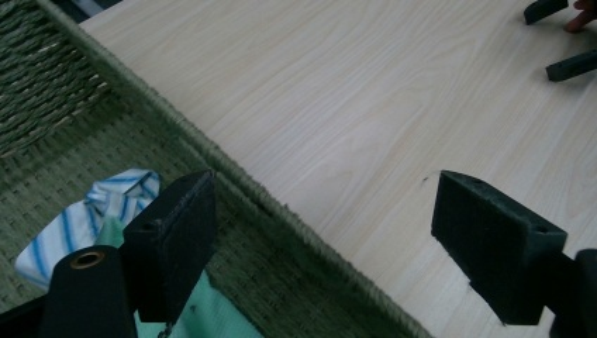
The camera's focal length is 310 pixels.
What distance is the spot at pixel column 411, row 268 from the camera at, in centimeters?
24.5 centimeters.
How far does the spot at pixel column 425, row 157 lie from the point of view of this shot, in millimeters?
About 289 millimeters.
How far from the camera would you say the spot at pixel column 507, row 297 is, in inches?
Somewhere near 2.8 inches.
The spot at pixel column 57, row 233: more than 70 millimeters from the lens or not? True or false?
True
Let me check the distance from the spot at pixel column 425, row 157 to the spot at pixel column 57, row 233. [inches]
Close to 11.2 inches.
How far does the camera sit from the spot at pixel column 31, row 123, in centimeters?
Close to 27.0 centimeters.
